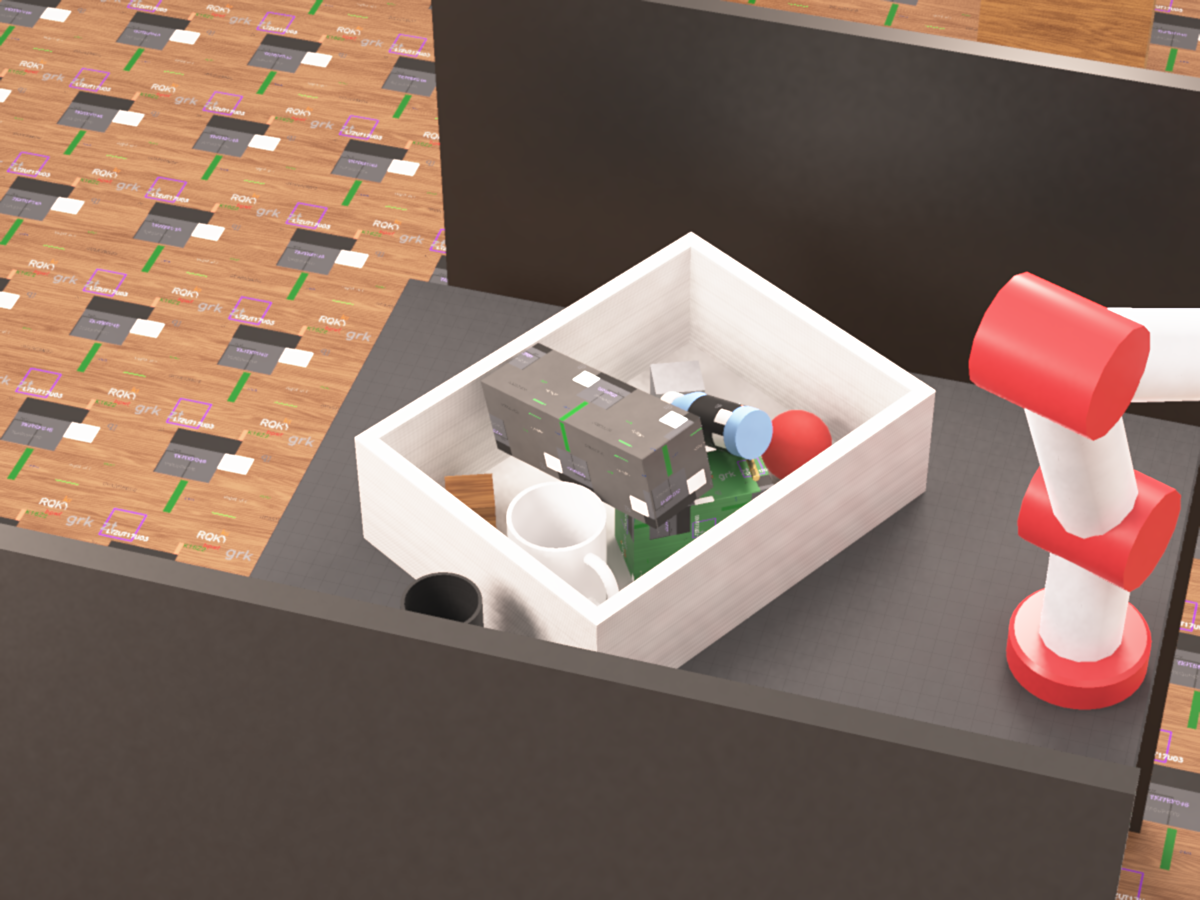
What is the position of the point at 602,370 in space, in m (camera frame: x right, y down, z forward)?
(0.002, -0.073, 2.587)

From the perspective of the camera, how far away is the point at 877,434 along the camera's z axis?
2.406 metres

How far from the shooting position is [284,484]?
358.9 centimetres

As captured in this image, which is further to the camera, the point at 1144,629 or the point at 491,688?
the point at 1144,629

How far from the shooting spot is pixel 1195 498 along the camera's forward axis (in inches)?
110.73

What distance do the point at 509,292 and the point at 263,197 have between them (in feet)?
3.941

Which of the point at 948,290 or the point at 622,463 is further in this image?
the point at 948,290

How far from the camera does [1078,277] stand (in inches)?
105.13

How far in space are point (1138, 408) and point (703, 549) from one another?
2.114 ft

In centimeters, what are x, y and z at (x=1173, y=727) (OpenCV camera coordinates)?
(66.5, 32.2, 328.3)

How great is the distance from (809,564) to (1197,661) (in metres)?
1.070

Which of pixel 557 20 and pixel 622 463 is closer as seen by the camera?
pixel 622 463

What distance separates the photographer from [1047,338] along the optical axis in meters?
1.983

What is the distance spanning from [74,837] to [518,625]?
534 mm

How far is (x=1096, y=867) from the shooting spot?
162.4 cm

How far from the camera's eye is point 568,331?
251.8 cm

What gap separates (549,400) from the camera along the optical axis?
239.4 centimetres
